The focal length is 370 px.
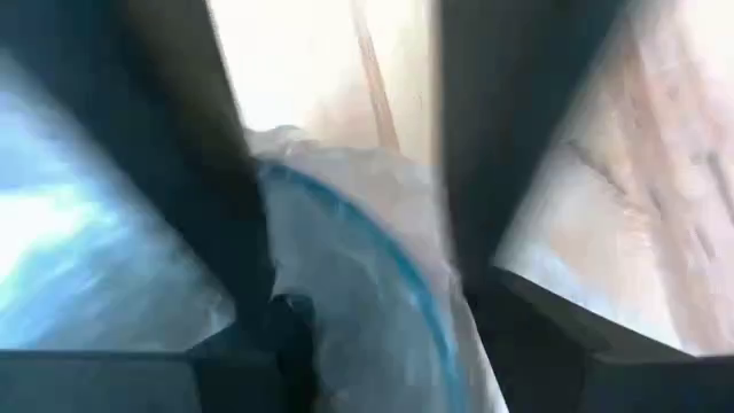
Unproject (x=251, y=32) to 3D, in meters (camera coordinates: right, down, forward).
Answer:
(-0.060, -0.092, 0.194)

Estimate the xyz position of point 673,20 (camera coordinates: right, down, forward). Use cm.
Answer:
(13.2, -8.1, 15.8)

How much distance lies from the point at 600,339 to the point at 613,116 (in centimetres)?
13.7

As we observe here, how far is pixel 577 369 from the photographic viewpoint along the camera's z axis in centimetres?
6.0

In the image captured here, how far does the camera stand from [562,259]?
0.543 feet

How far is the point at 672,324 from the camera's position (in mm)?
157

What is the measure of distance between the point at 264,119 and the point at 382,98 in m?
0.062

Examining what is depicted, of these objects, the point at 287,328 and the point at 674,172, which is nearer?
the point at 287,328

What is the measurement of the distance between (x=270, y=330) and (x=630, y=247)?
16.3 cm

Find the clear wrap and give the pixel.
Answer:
(379, 310)

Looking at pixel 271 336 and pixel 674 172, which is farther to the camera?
pixel 674 172

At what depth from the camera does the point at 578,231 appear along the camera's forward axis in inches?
6.47

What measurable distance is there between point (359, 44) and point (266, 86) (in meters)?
0.052

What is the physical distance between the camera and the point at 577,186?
0.165 m

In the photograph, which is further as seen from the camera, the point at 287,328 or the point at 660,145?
the point at 660,145

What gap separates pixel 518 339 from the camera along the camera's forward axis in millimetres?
78

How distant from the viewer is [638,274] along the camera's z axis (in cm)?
15.9

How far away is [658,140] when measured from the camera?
159 millimetres
